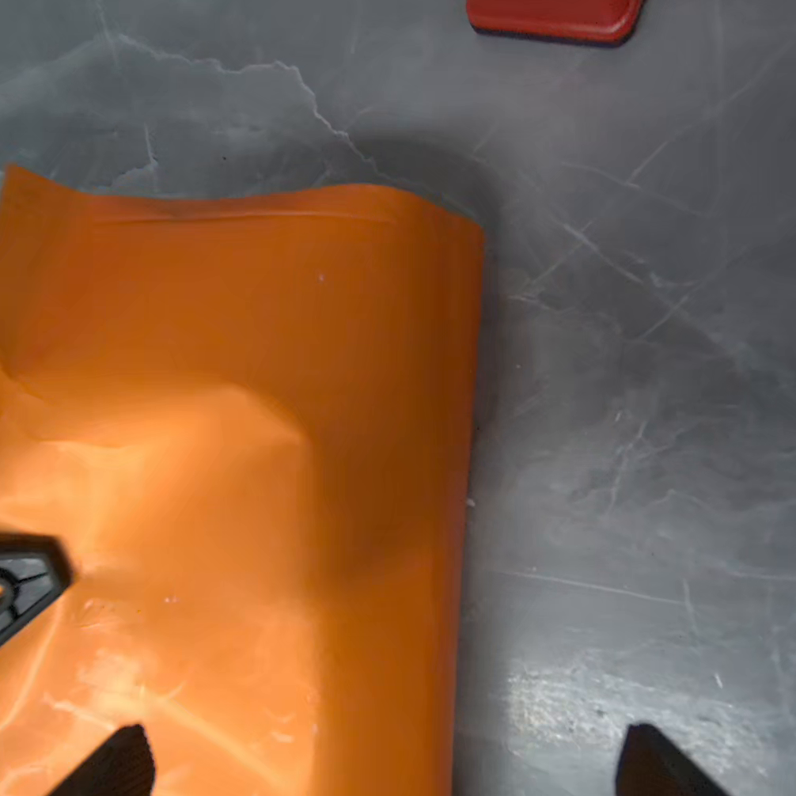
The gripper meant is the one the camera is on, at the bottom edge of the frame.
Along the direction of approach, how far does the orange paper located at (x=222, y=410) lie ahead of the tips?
7.4 centimetres more.
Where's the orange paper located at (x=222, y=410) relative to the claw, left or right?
My answer: left.
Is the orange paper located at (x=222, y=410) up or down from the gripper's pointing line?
Move the gripper up.
